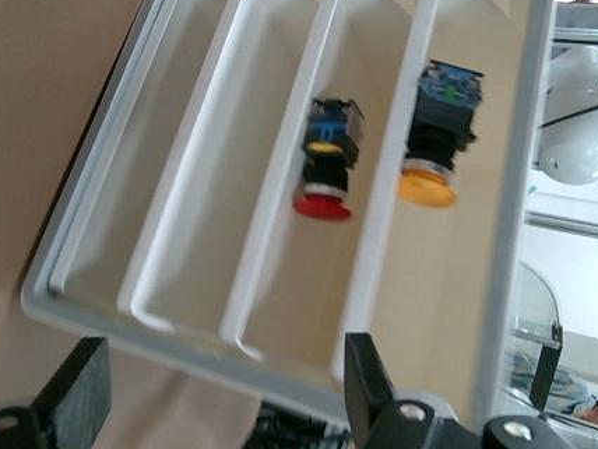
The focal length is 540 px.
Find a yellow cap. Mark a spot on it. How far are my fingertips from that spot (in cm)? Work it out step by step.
Where the fingertips would meet: at (228, 358), depth ≈ 16.4 cm
Yellow cap: at (424, 188), depth ≈ 29.9 cm
Ahead = object depth - fingertip depth = 29.9 - 16.4 = 13.5 cm
Right of the fingertips ≈ 9.9 cm
Down from the fingertips ≈ -4.3 cm
Total distance = √(ahead² + right² + down²) = √(13.5² + 9.9² + (-4.3)²) = 17.3 cm
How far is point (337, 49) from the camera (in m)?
0.372
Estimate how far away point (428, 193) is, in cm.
29.9
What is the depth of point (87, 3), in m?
0.376
